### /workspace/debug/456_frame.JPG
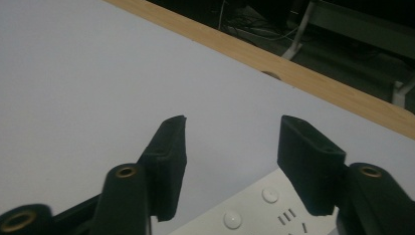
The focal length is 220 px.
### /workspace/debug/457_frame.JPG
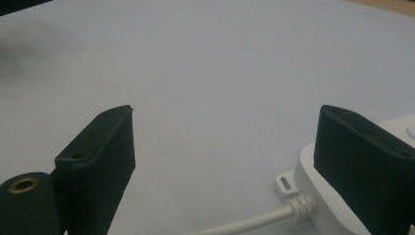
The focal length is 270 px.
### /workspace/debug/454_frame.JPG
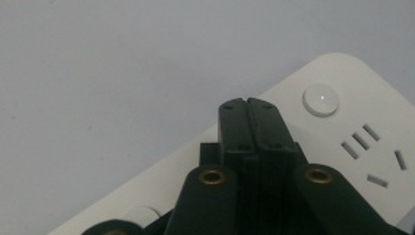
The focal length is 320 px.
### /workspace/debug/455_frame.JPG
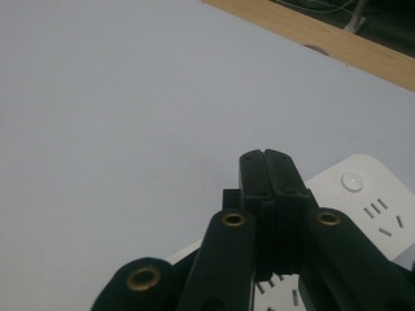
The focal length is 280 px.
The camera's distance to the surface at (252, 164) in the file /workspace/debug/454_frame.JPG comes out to 8 centimeters.
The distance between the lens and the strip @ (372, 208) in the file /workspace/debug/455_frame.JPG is 17 centimeters.
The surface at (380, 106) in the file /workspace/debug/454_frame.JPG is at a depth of 13 centimeters.
